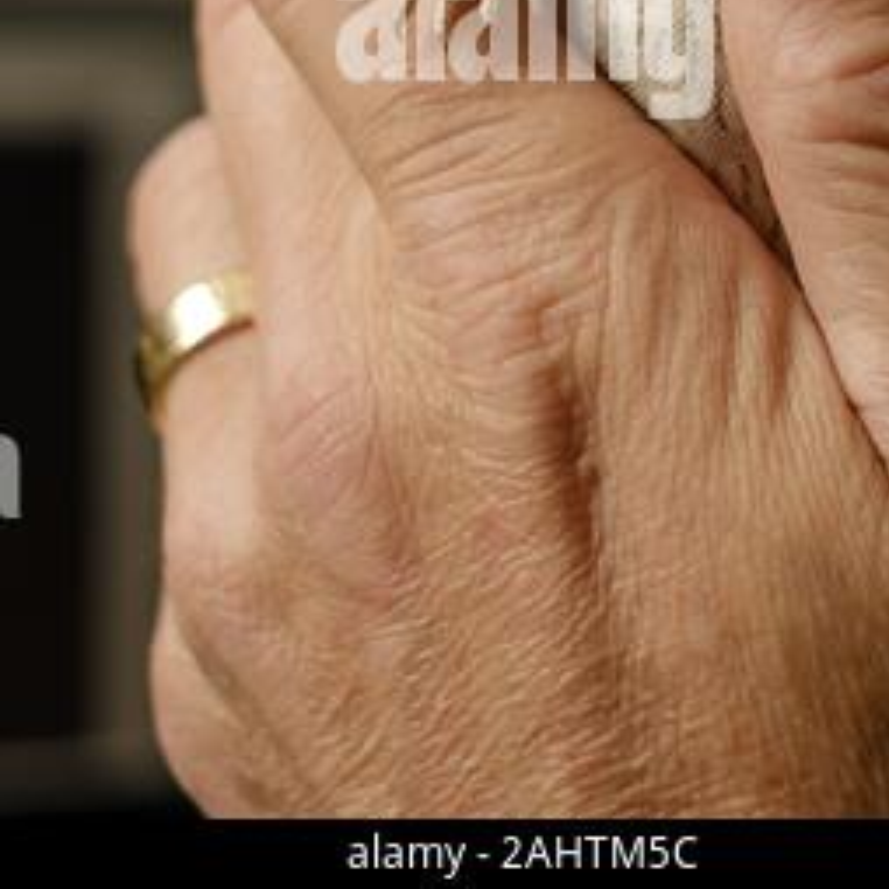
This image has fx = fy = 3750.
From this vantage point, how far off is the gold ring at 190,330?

Roughly 36.7 cm.

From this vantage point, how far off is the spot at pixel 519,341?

Roughly 31.9 cm.

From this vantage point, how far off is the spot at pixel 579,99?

Roughly 32.5 cm.

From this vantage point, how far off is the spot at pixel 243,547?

Roughly 34.5 cm.

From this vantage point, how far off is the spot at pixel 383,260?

Roughly 33.3 cm.

